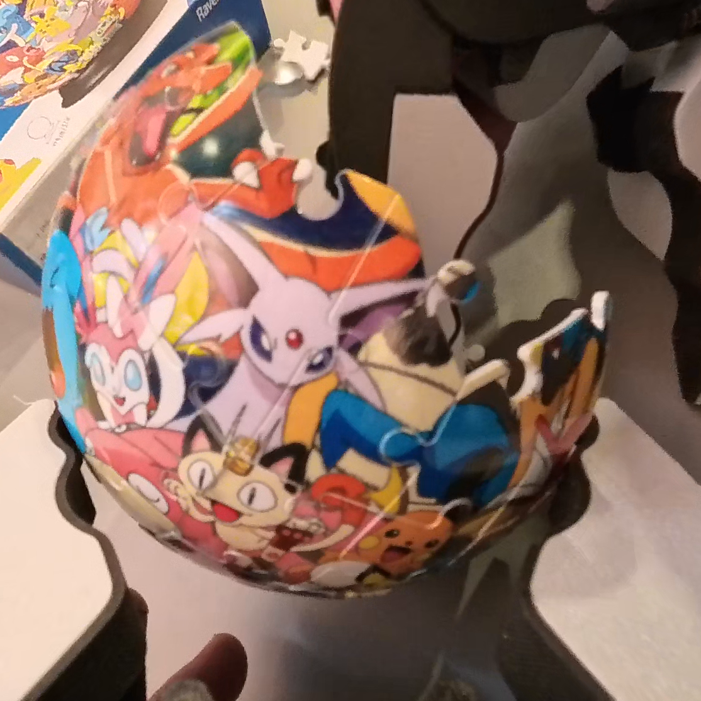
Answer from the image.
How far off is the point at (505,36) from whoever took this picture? 113 millimeters.
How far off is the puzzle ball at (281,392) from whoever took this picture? 69 millimeters.
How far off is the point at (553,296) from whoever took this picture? 208 millimeters.
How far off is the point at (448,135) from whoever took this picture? 123 millimeters.
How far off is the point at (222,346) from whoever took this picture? 69 millimeters.
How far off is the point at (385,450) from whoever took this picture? 71 millimeters.
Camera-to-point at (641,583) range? 70 millimeters.
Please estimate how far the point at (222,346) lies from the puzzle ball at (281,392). 10 millimeters.
